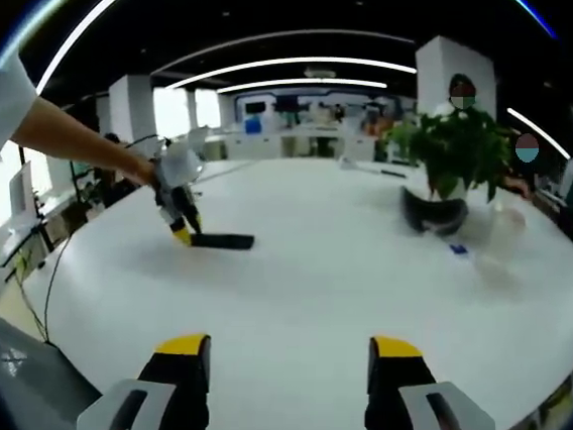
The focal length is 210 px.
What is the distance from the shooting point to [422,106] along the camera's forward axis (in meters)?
2.429

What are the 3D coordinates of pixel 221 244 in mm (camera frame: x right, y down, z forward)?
(-126, 56, 398)

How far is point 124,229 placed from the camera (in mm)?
499

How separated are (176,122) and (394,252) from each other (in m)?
4.912

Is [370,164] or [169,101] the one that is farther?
[169,101]

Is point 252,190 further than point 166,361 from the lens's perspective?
Yes

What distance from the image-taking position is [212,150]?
273.1 cm

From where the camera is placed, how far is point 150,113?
3.108 metres

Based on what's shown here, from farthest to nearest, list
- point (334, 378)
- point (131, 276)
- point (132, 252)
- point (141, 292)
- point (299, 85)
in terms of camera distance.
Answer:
point (299, 85) → point (132, 252) → point (131, 276) → point (141, 292) → point (334, 378)

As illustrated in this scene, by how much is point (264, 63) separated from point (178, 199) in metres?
4.665

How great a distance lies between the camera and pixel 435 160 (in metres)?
0.408

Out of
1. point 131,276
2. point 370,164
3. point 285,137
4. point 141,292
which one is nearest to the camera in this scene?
point 141,292

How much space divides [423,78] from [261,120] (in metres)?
2.666

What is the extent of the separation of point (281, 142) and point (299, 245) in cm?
244.1

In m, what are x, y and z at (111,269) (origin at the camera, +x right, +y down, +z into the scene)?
(-0.382, 0.106, 0.338)

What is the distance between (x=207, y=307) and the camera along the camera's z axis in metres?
0.266

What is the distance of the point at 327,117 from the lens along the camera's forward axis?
3549 mm

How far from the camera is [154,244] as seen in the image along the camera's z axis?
41.9cm

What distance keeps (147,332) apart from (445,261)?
1.685 feet

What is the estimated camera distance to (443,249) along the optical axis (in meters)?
0.351

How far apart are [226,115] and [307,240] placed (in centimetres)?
526.2

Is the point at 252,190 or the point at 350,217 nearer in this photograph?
the point at 350,217

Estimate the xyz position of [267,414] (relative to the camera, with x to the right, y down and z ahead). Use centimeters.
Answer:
(-1.8, 18.8, 13.6)
